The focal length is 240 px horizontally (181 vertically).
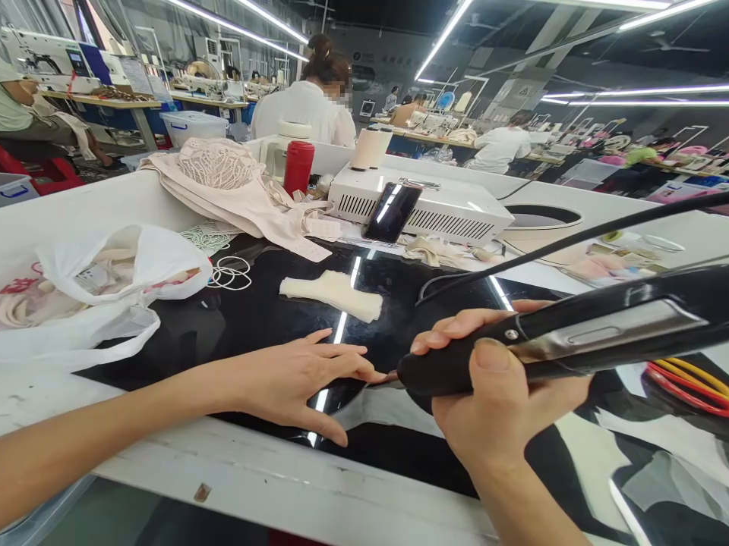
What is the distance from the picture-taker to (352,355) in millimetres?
235

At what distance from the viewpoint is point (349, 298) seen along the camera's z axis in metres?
0.348

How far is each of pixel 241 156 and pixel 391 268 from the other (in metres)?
0.361

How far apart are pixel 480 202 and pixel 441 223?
125 millimetres

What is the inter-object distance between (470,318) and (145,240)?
0.268m

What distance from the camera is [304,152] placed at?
52.1 cm

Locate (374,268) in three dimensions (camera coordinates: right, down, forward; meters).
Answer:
(0.014, -0.011, 0.446)

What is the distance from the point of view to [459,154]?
3.192m

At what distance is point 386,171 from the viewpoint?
0.658 metres

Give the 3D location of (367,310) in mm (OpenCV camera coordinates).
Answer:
(1, 70, 342)

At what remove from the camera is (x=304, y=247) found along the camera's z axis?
43.0 centimetres

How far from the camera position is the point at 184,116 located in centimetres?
164.7

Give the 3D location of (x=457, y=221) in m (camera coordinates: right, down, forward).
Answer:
(0.191, -0.147, 0.572)

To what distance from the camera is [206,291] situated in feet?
1.024

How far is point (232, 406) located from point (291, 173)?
61.2cm

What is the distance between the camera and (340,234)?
1.648ft
